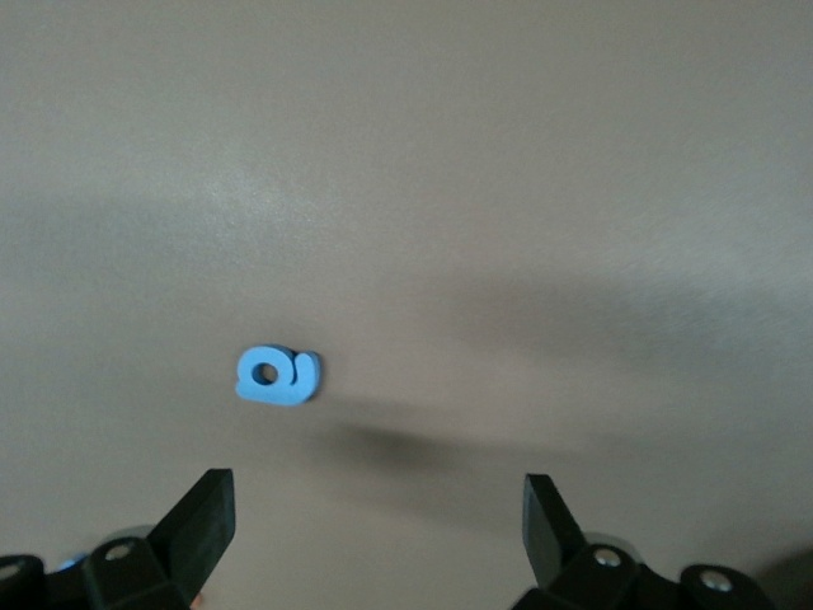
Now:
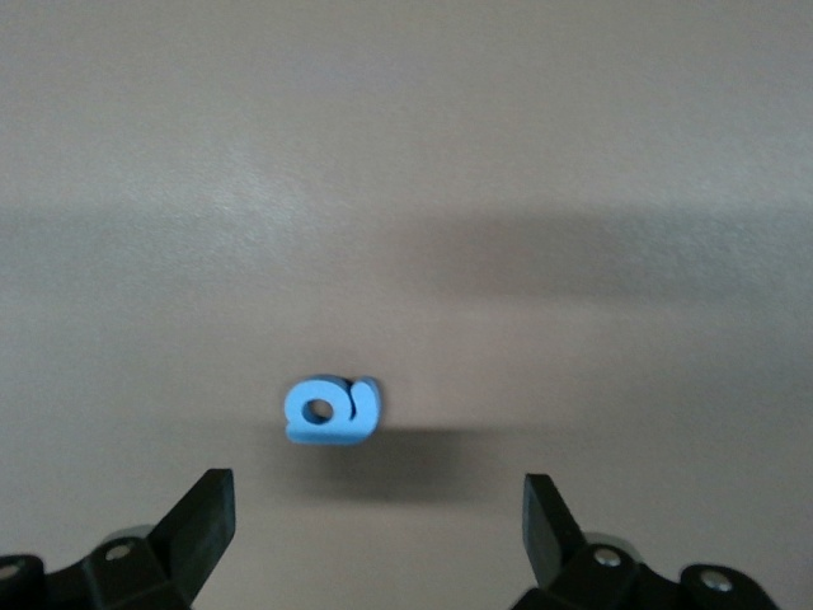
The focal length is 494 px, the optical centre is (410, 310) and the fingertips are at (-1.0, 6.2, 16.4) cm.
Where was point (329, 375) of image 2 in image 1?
[279, 345]
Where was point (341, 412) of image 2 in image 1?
[284, 377]
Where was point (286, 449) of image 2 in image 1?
[234, 403]
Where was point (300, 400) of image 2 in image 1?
[251, 363]
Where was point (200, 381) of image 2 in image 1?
[170, 337]
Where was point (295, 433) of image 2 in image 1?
[243, 391]
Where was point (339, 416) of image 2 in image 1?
[282, 380]
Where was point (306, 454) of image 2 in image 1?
[252, 409]
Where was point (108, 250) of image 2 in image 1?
[109, 218]
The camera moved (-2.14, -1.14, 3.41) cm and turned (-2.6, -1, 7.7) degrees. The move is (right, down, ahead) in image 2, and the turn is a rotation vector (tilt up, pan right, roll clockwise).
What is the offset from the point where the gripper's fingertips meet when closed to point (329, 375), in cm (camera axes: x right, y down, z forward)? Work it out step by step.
In image 1: (279, 345)
Lens distortion: small
Corrected for the turn = (279, 345) rotated by (2.6, 1, -7.7) degrees = (293, 339)
Disparity in x = 293 - 329 = -36 px
Pixels from centre = 293 - 410 = -117 px
Depth = (focal length * move right - pixels from centre * move ahead) / disparity = (494 * (-2.14) - (-117) * 3.41) / (-36) = (-1057.16 - (-398.97)) / (-36) = -658.19 / (-36) = 18.3 cm
Right of the camera = (x - centre x) * depth / focal length = (329 - 410) * 18.3 / 494 = -3.0 cm
Down from the camera = (y - centre y) * depth / focal length = (375 - 310) * 18.3 / 494 = 2.4 cm
From the fingertips = (right, down, depth) - fingertips = (-3.0, 2.4, 18.3) - (-1.0, 6.2, 16.4) = (-2.0, -3.8, 1.9) cm
Between the fingers? no
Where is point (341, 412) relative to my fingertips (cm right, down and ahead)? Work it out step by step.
In image 1: (284, 377)
Lens distortion: small
Corrected for the turn = (284, 377) rotated by (2.6, 1, -7.7) degrees = (302, 370)
Disparity in y = 370 - 412 = -42 px
Pixels from centre = 370 - 310 = 60 px
Depth = (focal length * move down - pixels from centre * move ahead) / disparity = (494 * (-1.14) - 60 * 3.41) / (-42) = (-563.16 - 204.6) / (-42) = -767.76 / (-42) = 18.3 cm
Right of the camera = (x - centre x) * depth / focal length = (341 - 410) * 18.3 / 494 = -2.6 cm
Down from the camera = (y - centre y) * depth / focal length = (412 - 310) * 18.3 / 494 = 3.8 cm
From the fingertips = (right, down, depth) - fingertips = (-2.6, 3.8, 18.3) - (-1.0, 6.2, 16.4) = (-1.6, -2.4, 1.9) cm
Between the fingers? no
